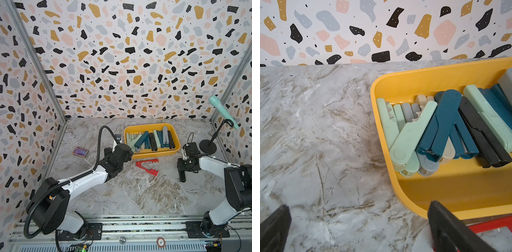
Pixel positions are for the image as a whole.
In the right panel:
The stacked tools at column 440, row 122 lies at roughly 10.3 inches from the camera.
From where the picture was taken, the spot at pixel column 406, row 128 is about 9.7 inches away.
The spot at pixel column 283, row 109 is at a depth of 12.1 inches.
